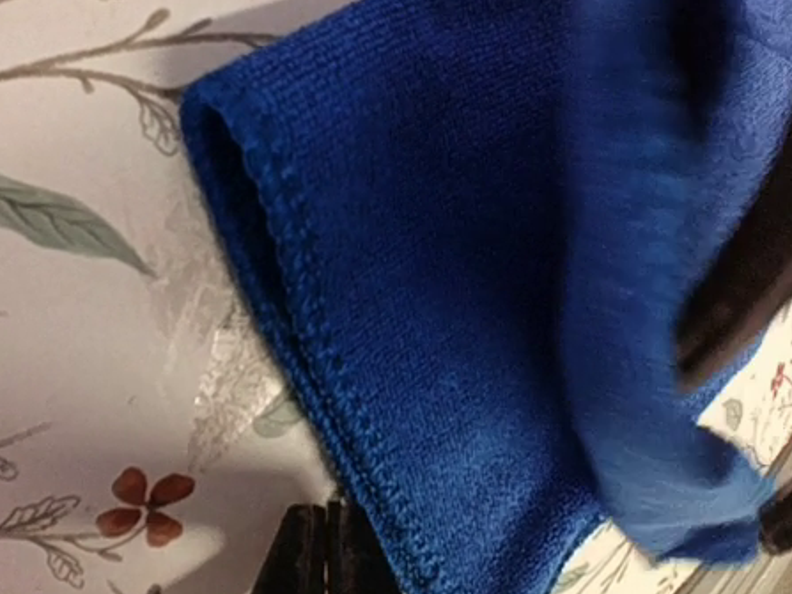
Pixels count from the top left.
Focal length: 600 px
<question>Robot: what's my move to the blue towel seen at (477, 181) in my own frame, on all axes? (in cm) Number only. Use signs: + is right and down and forward.</question>
<answer>(2.5, -5.0, 3.0)</answer>
